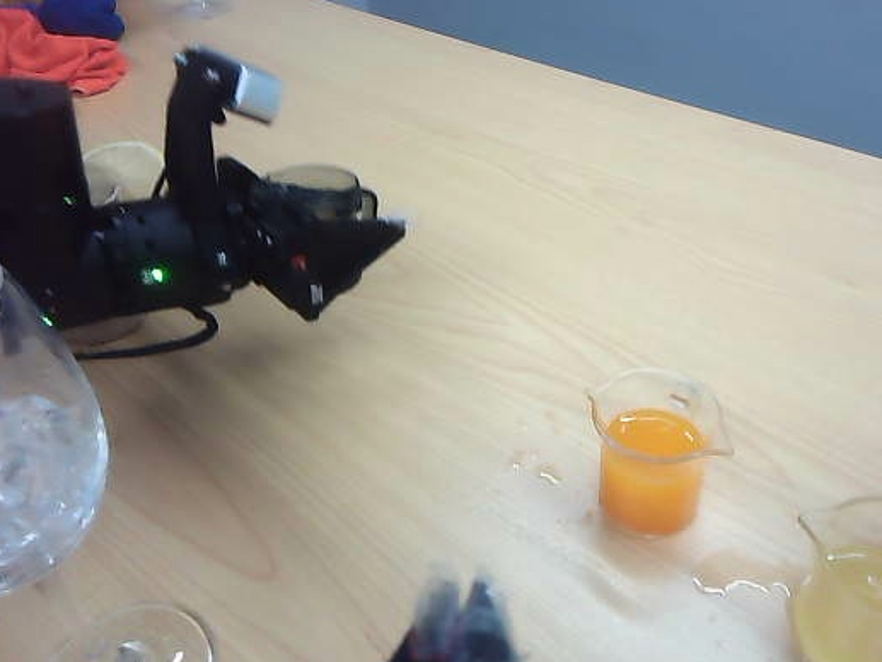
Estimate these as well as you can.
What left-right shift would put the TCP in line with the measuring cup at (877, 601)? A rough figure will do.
15 centimetres to the right.
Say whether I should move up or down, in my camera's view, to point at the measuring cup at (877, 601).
Down.
